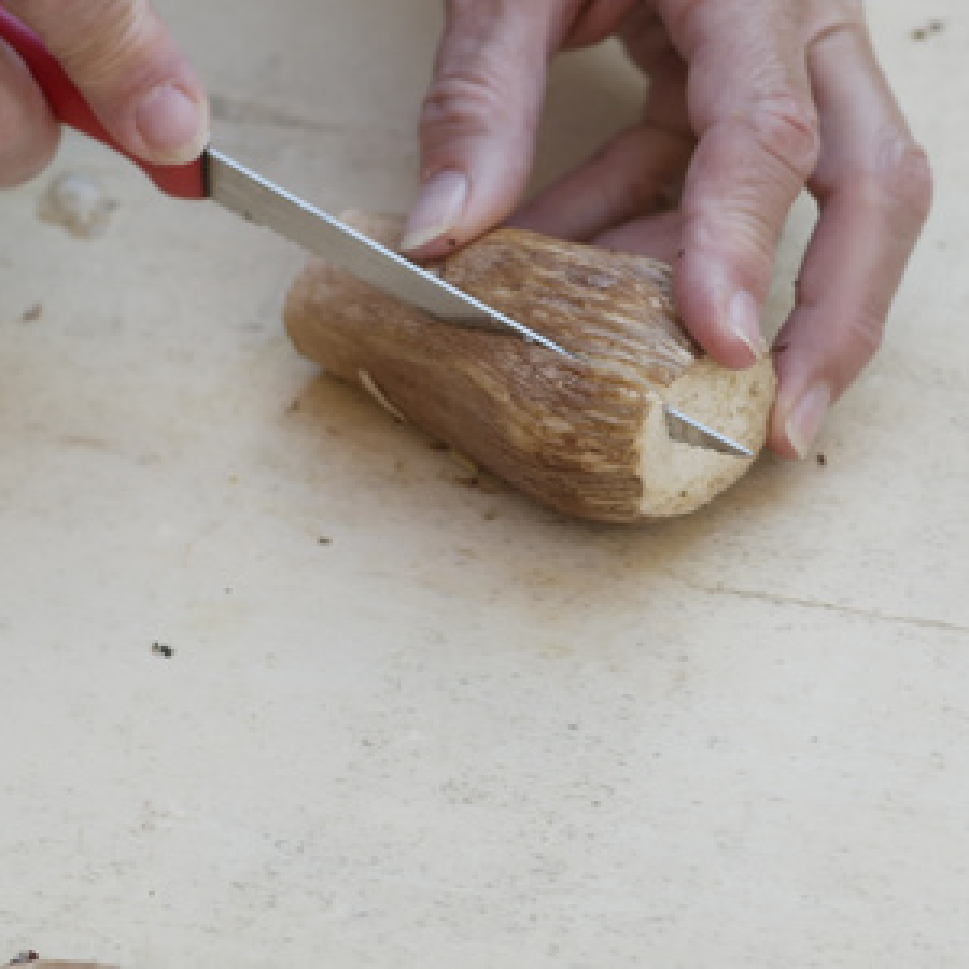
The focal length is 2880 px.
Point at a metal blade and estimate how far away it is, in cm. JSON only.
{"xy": [392, 272], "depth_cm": 44.8}
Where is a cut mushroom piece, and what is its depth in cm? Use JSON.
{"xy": [544, 392], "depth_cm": 43.8}
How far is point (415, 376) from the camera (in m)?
0.457
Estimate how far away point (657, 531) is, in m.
0.461
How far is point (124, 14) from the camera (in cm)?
42.9
